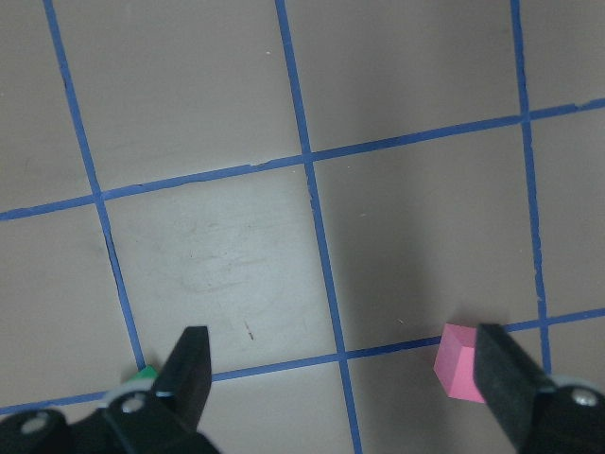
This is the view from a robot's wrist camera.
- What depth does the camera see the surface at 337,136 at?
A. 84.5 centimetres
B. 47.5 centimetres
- B
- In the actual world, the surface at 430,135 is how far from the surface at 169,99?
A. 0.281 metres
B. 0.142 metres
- A
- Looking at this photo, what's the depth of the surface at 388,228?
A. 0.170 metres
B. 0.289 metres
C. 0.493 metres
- C
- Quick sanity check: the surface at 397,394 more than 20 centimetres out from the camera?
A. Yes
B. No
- A
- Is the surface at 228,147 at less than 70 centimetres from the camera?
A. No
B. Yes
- B
